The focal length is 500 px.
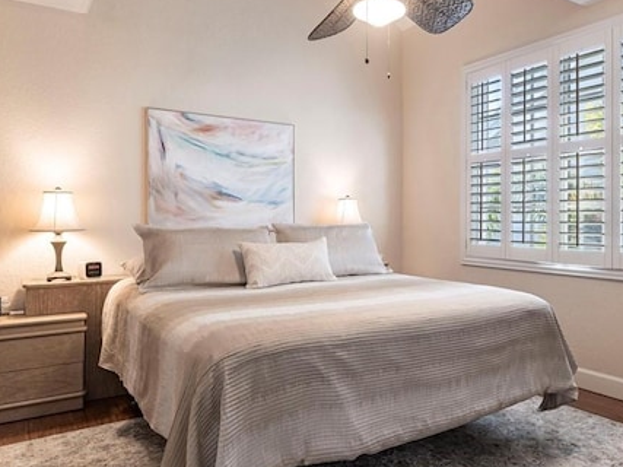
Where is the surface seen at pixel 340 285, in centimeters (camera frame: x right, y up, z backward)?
(18, -31, -307)

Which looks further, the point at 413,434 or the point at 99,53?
the point at 99,53

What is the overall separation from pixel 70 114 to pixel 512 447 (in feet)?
11.1

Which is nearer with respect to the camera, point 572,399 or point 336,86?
point 572,399

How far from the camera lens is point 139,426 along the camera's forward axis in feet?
9.58

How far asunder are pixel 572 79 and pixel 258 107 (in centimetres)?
239

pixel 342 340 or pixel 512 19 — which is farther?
pixel 512 19

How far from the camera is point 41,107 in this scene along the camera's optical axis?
344cm

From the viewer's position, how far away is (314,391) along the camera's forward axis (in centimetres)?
181

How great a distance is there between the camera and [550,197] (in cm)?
352

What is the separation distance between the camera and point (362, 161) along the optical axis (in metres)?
4.78

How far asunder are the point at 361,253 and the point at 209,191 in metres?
1.27

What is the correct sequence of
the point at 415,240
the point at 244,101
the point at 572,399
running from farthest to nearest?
the point at 415,240
the point at 244,101
the point at 572,399

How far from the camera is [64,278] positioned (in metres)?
3.37

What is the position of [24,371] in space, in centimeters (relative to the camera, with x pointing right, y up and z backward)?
(-164, -79, -303)

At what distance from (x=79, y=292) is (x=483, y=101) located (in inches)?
132

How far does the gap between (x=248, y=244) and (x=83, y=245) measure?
1200 millimetres

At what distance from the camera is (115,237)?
12.1 ft

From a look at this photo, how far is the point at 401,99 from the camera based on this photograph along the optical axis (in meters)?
5.01

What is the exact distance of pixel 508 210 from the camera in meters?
3.88

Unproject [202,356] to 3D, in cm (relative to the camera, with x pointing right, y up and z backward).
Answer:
(-38, -43, -179)

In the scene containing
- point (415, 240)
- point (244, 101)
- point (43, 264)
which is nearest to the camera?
point (43, 264)

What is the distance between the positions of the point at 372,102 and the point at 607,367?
3018 millimetres
